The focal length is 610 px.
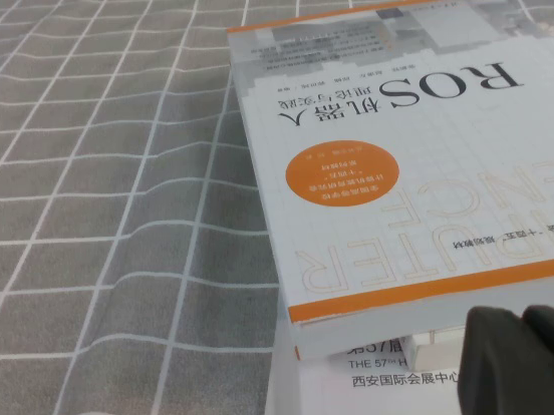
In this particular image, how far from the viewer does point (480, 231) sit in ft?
0.79

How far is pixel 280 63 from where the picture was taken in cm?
37.1

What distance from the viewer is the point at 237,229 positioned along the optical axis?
1.099 ft

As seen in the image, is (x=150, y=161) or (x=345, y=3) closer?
(x=150, y=161)

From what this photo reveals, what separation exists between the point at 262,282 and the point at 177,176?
0.356ft

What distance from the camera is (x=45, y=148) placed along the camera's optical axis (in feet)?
1.38

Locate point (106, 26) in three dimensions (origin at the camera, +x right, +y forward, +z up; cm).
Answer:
(-16.0, 58.0, 17.0)

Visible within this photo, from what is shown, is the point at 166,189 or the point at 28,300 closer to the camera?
the point at 28,300

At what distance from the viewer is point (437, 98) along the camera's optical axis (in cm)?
32.1

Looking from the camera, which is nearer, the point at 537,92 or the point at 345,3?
the point at 537,92

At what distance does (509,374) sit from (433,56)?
0.30 metres

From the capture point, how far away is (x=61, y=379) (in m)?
0.27

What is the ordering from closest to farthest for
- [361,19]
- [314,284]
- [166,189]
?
[314,284]
[166,189]
[361,19]

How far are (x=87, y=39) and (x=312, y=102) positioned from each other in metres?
0.31

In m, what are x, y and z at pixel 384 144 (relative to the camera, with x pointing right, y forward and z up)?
(0.052, 0.294, 0.030)

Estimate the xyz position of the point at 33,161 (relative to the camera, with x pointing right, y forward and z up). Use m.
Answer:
(-0.162, 0.409, 0.030)

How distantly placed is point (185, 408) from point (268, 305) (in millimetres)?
64

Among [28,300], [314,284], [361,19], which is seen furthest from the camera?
[361,19]

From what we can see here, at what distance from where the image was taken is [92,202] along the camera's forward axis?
0.37 meters

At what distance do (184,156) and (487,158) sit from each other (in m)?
0.19

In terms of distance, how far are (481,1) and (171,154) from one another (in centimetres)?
23.0

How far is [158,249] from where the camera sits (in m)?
0.33

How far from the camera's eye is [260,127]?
0.32 metres
